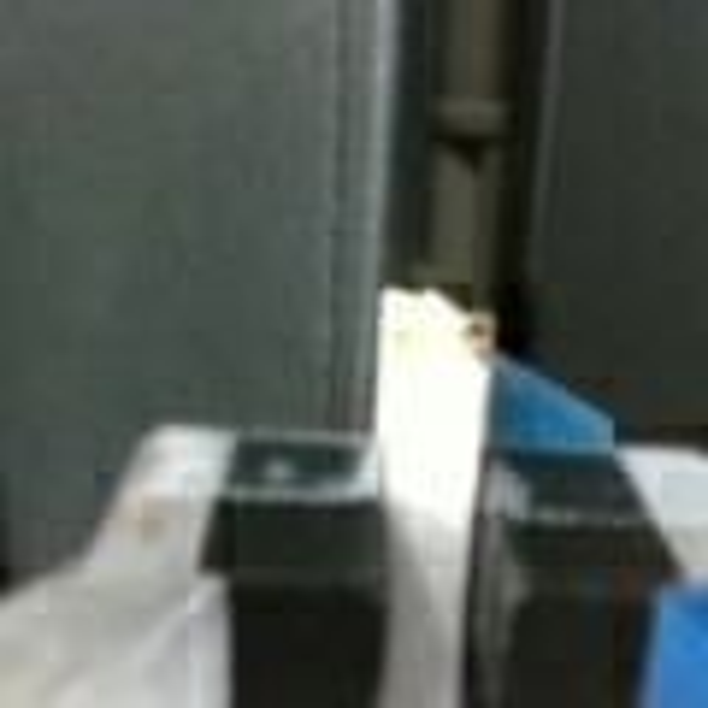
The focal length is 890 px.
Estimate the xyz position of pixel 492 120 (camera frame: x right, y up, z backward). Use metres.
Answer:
(0.010, 0.024, -0.084)

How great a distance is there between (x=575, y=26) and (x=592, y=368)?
0.102 ft

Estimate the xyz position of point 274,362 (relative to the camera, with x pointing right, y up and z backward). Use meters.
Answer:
(-0.012, 0.002, -0.097)

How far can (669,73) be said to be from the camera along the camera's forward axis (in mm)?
85

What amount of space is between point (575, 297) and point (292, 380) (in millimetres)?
32

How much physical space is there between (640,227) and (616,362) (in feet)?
0.044

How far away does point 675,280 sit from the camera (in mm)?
90

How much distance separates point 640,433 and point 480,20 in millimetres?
42

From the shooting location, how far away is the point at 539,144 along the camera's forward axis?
80 millimetres

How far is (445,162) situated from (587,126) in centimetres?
1.4

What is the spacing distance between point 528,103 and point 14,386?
6.0 centimetres

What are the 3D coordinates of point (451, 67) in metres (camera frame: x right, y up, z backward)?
(0.006, 0.030, -0.085)

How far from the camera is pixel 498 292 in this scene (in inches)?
3.36

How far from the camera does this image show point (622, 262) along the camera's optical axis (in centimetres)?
8.7

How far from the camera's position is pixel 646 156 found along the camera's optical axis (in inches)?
3.40

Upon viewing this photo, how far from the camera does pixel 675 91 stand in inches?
3.39

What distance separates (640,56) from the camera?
83 millimetres

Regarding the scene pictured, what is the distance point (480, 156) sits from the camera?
8.6cm
